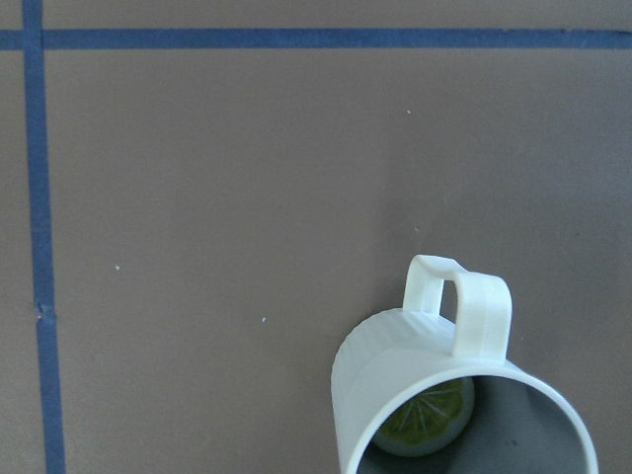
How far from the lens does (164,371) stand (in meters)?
0.236

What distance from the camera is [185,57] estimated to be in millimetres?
226

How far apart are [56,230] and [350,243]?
14.7 centimetres

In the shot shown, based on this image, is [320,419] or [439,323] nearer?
[439,323]

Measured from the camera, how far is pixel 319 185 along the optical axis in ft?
0.765

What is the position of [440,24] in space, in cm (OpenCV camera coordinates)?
(6.3, -10.8, 23.1)

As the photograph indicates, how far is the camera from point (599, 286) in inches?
9.62

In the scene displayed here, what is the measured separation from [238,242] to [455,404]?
0.445ft

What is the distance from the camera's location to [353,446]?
151 millimetres

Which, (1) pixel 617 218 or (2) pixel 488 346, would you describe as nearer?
(2) pixel 488 346

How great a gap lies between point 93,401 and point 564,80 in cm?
29.3

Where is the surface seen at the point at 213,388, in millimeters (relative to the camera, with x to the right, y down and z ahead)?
(-53, 77, 238)

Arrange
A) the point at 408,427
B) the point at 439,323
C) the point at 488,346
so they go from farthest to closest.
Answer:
the point at 408,427 > the point at 439,323 > the point at 488,346

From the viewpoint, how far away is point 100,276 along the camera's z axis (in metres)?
0.231

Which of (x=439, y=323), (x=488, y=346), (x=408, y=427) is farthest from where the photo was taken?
(x=408, y=427)

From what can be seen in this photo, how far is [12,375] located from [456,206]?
9.56 inches

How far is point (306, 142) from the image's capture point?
23.1 centimetres

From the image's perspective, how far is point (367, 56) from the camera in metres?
0.230

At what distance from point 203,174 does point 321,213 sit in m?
0.062

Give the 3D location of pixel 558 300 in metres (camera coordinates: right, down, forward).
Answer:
(0.128, 0.032, 0.244)

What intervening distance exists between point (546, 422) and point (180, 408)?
6.77 inches

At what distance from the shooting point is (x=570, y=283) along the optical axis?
243mm
